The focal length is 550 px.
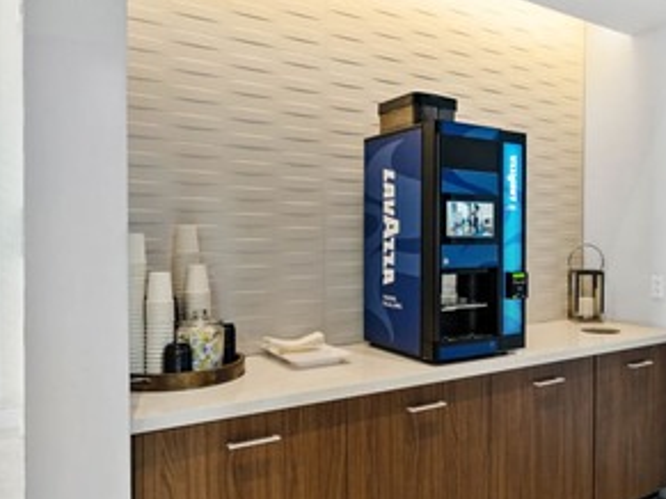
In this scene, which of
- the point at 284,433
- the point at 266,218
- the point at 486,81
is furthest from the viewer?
the point at 486,81

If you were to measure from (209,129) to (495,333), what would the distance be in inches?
57.4

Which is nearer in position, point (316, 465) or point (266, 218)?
point (316, 465)

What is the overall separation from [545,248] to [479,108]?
0.95 metres

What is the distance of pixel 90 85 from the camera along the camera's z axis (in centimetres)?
157

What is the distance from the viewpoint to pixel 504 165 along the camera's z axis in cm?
233

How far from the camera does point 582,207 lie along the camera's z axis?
331 cm

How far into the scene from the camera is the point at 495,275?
2315 mm

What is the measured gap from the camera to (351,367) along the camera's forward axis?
2.15 meters

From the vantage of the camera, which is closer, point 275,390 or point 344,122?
point 275,390

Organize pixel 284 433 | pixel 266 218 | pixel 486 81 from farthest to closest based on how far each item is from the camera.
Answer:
pixel 486 81 > pixel 266 218 > pixel 284 433

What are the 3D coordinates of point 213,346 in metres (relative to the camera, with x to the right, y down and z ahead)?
(-0.36, 0.33, 2.02)

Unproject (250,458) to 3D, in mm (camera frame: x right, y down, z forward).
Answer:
(-220, 650, 1811)

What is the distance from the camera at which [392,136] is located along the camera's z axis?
2.39 m

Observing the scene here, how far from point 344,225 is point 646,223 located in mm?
1777

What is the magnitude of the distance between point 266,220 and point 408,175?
0.66 metres

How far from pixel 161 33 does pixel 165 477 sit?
1.62 m

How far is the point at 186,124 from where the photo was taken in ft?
7.82

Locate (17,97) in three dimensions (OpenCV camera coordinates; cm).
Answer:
(-71, -36, 155)

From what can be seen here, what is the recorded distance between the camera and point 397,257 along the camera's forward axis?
2.38 m

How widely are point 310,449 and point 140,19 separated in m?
1.72

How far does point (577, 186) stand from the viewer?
3.30m

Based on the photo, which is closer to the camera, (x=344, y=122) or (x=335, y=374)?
(x=335, y=374)
